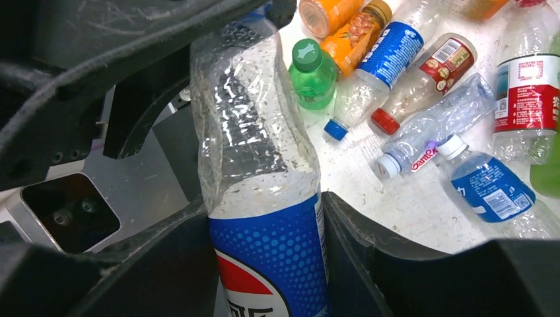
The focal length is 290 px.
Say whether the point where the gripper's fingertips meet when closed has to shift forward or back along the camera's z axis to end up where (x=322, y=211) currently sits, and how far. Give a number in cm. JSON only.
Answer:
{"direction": "back", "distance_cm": 3.8}

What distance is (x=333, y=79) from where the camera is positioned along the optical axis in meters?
0.346

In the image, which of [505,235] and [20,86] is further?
[505,235]

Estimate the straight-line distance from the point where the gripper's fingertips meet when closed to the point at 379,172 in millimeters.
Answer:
310

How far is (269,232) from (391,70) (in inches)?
13.48

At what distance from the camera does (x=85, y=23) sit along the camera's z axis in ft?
0.297

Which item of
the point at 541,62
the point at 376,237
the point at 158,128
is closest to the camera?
the point at 376,237

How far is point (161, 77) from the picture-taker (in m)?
0.135

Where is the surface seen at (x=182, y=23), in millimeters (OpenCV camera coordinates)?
(-30, -42, 89)

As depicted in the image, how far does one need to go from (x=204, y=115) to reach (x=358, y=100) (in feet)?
1.068

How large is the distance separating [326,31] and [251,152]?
0.355 meters

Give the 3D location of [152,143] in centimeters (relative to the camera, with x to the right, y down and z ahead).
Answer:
(-21.4, -2.5, 48.6)

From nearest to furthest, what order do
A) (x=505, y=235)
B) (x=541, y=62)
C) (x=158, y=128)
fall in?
(x=541, y=62)
(x=505, y=235)
(x=158, y=128)

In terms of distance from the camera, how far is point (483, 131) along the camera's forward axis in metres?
0.399

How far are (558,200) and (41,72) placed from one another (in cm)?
54.0

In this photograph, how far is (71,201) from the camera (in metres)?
0.153

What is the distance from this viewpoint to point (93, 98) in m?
0.098

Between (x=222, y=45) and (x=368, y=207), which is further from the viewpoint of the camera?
(x=368, y=207)

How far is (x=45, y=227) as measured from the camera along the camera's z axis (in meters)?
0.135

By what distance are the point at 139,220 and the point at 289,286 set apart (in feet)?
1.523

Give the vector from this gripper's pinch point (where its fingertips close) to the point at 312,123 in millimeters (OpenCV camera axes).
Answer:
(56, -72, 293)

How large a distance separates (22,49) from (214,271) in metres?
0.098

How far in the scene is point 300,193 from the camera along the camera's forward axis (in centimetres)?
9.8

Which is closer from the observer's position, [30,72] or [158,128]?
[30,72]

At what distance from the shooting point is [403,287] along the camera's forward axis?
0.166 ft

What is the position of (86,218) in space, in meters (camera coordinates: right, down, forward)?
(-0.105, 0.033, 0.156)

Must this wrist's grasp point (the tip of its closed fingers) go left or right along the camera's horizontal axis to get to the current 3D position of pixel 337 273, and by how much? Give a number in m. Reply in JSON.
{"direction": "right", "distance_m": 0.023}
